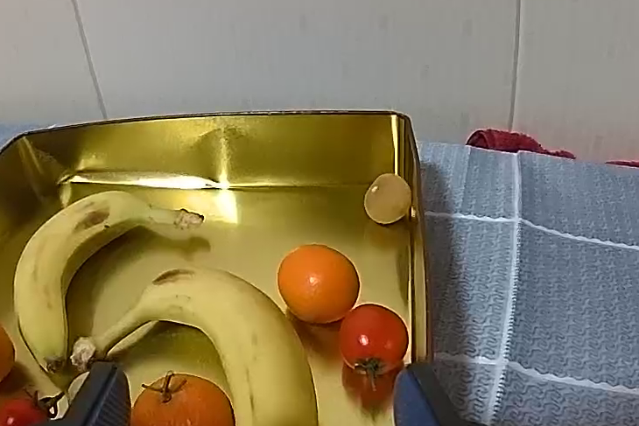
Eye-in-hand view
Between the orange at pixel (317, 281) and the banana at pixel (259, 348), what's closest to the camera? the banana
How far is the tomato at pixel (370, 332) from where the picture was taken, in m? 0.208m
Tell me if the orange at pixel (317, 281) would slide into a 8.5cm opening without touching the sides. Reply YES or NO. YES
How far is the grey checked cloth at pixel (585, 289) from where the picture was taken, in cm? 23.6cm
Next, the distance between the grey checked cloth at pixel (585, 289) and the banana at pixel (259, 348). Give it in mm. 170mm
